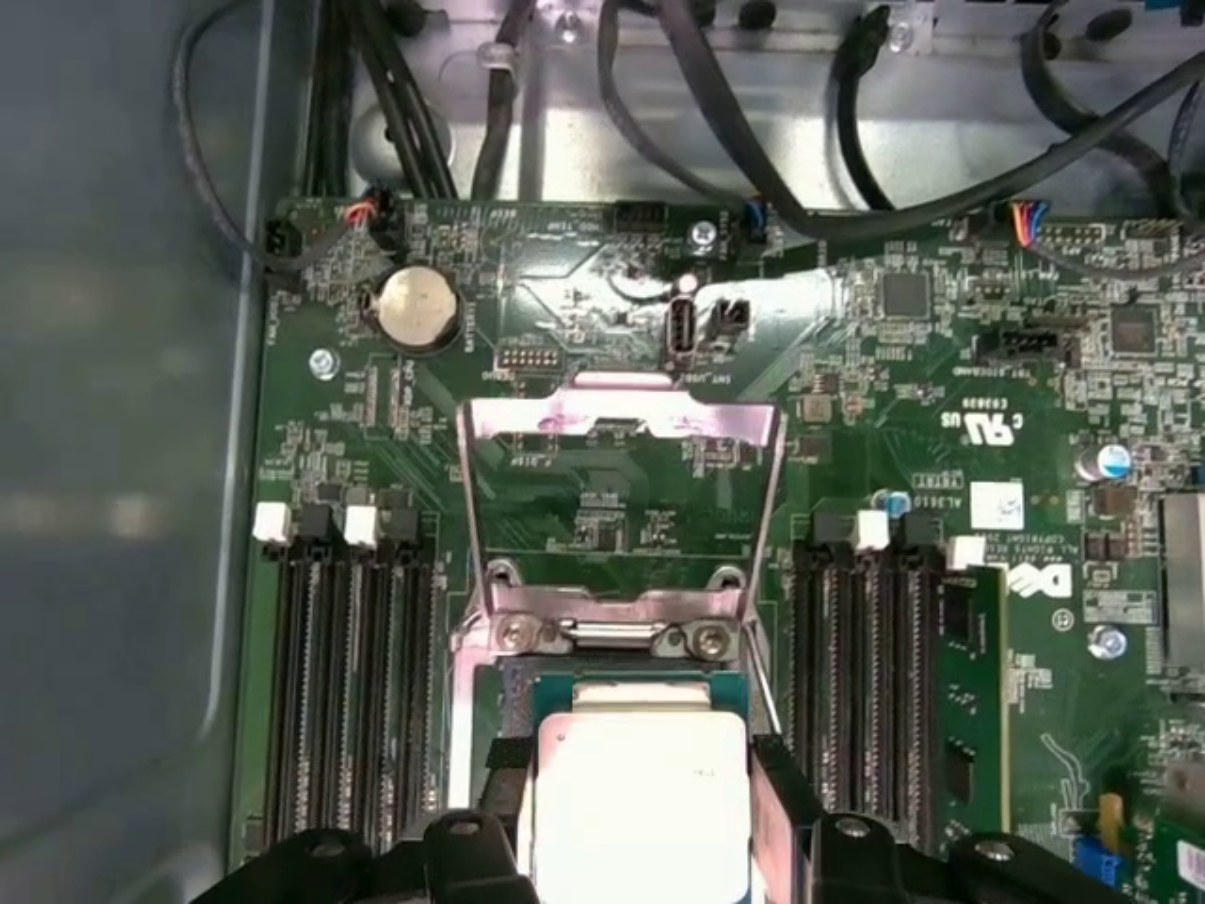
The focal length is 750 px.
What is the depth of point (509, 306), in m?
0.189
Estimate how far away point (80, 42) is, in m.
0.126
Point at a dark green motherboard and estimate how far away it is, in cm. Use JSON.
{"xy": [972, 677], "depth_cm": 15.9}
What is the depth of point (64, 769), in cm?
12.6
